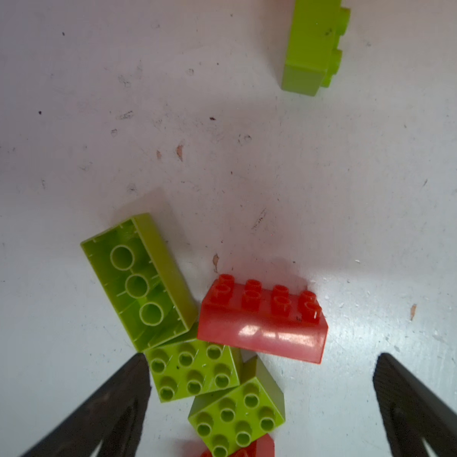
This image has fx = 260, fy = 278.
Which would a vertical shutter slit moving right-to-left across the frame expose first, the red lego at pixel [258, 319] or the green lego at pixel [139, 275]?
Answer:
the red lego
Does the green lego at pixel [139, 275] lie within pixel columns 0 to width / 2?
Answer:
yes
